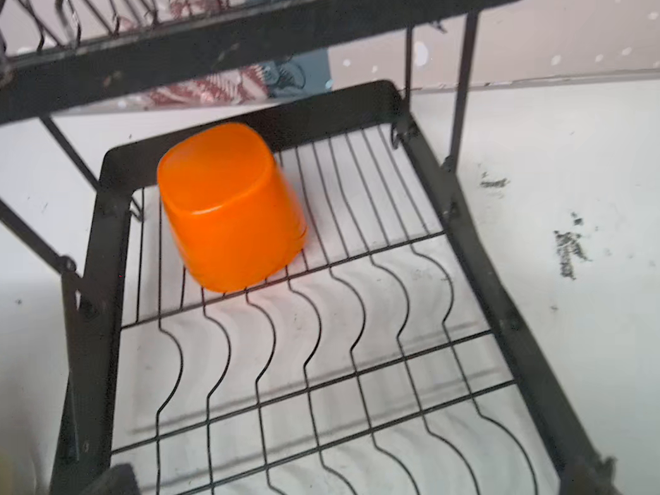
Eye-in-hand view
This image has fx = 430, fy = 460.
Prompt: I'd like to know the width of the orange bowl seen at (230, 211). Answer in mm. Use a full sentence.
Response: Width-wise, the orange bowl seen at (230, 211) comes in at 90 millimetres.

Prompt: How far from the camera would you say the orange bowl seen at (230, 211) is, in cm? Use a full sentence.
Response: The distance between the lens and the orange bowl seen at (230, 211) is 29.7 centimetres.

